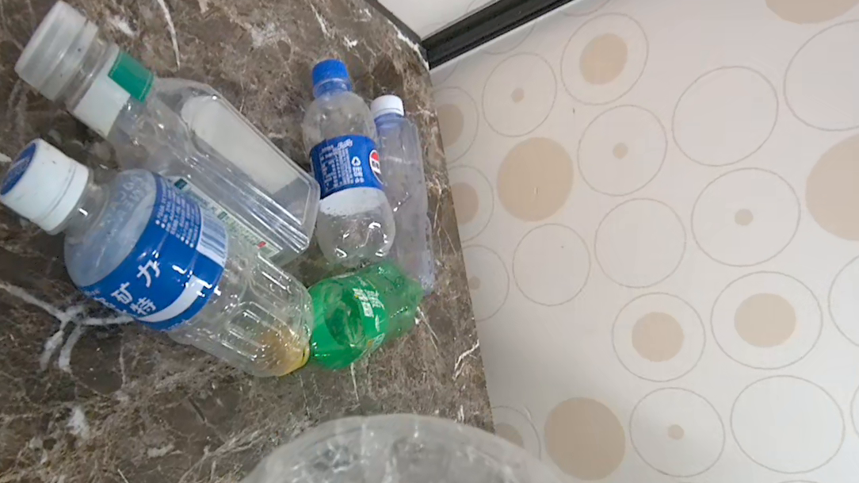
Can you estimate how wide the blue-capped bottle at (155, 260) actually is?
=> Approx. 5.9 cm.
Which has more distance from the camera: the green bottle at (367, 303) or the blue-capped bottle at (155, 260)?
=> The green bottle.
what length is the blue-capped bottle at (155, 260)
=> Approx. 16.7 cm.
